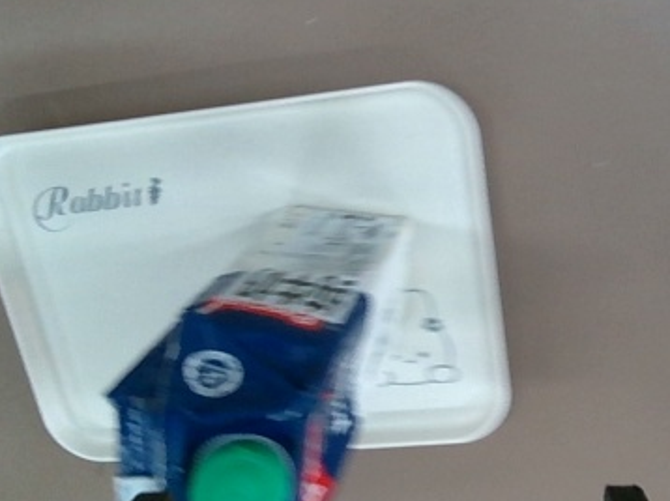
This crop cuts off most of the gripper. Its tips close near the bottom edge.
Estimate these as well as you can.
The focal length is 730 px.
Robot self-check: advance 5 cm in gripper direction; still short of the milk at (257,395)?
yep
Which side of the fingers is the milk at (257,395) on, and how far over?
4.9 cm left
